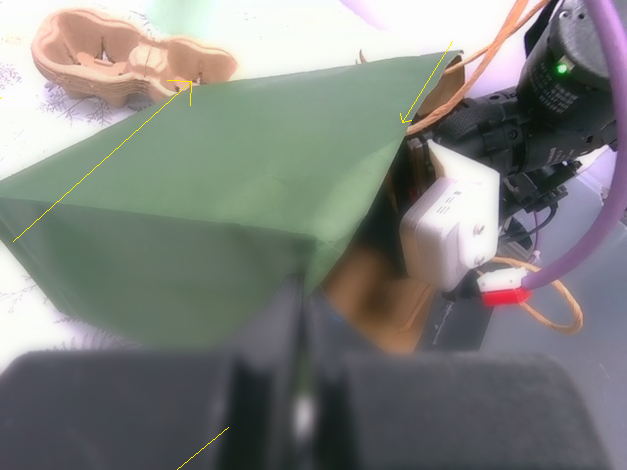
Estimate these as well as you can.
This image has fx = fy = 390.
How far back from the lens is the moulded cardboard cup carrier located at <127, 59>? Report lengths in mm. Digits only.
415
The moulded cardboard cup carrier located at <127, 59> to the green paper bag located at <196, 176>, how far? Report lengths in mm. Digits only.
331
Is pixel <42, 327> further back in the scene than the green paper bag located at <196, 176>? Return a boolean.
true
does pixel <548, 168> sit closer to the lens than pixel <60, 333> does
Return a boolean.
false
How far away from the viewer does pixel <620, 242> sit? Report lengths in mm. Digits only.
658
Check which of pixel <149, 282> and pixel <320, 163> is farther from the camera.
pixel <149, 282>
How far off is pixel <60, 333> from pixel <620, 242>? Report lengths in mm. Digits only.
829
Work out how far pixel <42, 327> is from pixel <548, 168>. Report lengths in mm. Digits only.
542
